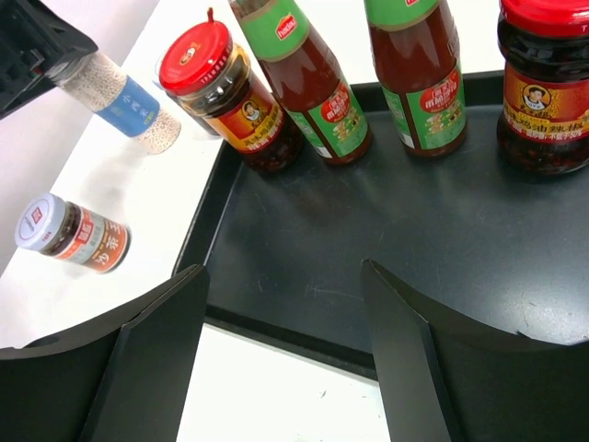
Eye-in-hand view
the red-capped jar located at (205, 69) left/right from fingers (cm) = 6 left
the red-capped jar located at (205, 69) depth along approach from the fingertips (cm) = 17
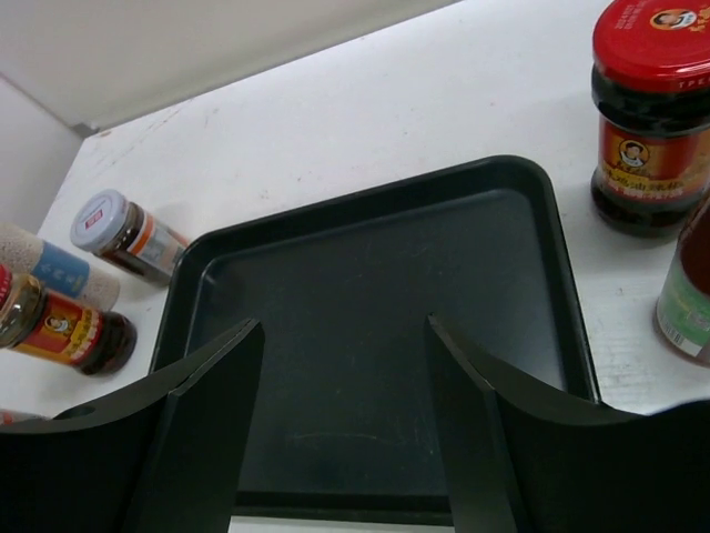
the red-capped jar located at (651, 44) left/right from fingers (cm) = 13 right
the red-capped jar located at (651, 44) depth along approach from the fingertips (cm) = 10
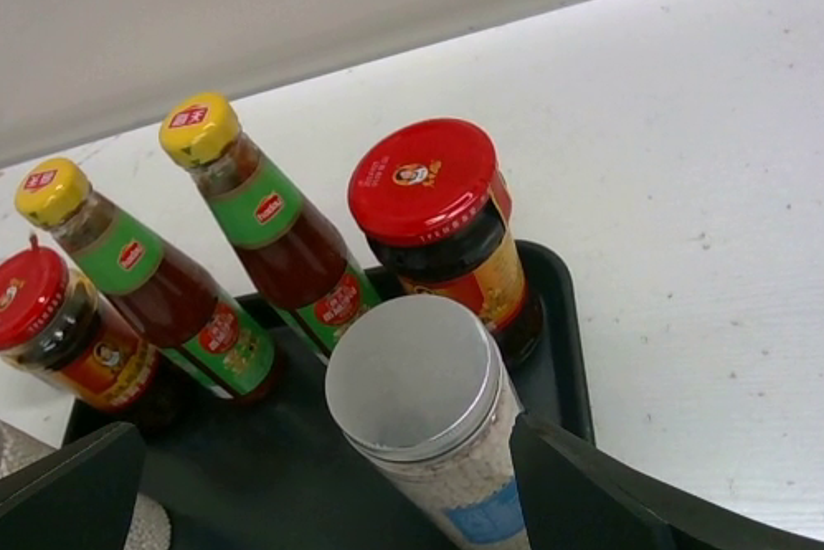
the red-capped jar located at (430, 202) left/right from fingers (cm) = 4 right
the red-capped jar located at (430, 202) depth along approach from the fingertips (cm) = 13
